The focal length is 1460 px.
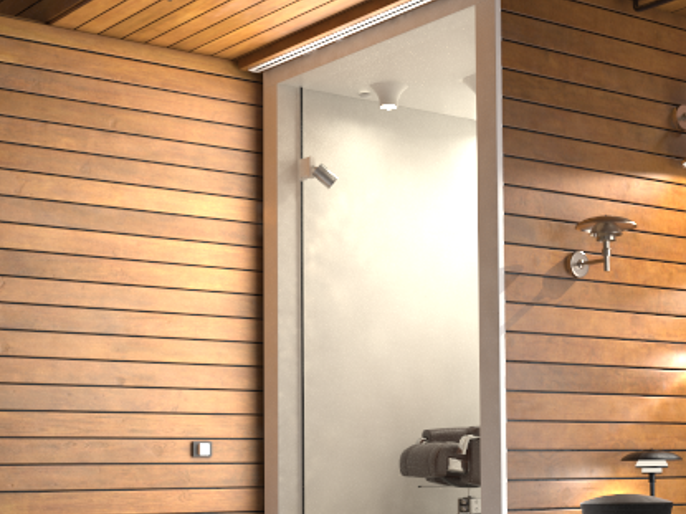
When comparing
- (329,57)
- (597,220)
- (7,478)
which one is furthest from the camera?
(329,57)

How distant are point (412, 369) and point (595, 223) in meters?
2.18

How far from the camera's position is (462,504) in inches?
314

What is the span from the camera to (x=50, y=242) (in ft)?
24.9

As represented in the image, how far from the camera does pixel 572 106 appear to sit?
274 inches

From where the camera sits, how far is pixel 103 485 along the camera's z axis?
7.58 meters

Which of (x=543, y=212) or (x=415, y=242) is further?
(x=415, y=242)

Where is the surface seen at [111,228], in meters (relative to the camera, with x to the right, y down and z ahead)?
(-1.20, -0.14, 7.79)

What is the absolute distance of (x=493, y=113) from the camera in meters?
6.70

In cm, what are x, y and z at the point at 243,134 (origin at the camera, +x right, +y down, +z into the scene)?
(-55, -68, 832)

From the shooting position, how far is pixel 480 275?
21.9 ft

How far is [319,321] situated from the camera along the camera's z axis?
8.24 meters

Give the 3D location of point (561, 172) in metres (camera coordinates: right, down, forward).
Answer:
(1.02, -0.39, 6.87)

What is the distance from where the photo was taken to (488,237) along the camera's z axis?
6.65 m

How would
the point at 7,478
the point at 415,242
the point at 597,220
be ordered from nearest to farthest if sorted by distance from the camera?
1. the point at 597,220
2. the point at 7,478
3. the point at 415,242

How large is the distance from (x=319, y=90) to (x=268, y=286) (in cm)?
116

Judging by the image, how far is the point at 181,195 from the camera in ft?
26.4

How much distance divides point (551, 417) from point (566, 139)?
132 centimetres

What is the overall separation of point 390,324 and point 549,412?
2.01 meters

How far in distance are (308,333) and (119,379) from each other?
1.10 metres

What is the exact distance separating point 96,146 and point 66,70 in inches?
16.1

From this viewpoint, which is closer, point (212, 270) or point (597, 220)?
point (597, 220)
